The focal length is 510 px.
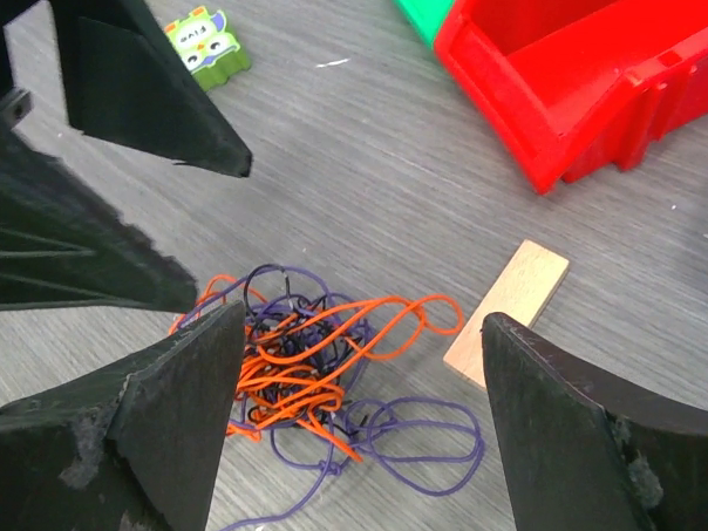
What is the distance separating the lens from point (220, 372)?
0.129 m

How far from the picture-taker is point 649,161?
10.51 inches

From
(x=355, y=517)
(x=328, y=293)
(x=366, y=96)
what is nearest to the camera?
(x=355, y=517)

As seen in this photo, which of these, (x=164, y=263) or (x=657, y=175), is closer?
(x=164, y=263)

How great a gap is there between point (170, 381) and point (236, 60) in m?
0.322

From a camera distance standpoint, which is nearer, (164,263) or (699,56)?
(164,263)

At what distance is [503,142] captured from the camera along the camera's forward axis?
0.878 ft

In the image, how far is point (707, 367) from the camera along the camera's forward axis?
220 millimetres

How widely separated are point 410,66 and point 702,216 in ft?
0.646

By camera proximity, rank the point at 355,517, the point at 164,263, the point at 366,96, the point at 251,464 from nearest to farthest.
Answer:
the point at 164,263, the point at 355,517, the point at 251,464, the point at 366,96

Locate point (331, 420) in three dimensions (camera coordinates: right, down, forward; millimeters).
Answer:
(-11, 75, 245)

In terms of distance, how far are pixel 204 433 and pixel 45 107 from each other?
404 millimetres

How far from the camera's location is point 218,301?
0.296m

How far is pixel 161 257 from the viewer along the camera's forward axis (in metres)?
0.159

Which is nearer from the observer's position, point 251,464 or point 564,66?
point 251,464

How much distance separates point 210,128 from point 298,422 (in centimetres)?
13.6

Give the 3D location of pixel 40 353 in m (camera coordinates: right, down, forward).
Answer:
(-0.191, 0.054, 0.313)

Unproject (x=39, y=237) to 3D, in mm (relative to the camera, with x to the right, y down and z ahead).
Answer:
(-89, -8, 146)

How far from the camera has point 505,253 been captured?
26.6 cm

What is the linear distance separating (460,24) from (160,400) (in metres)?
0.261

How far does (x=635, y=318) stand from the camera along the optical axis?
23.6 cm

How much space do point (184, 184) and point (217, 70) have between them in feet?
0.294

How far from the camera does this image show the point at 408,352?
257mm
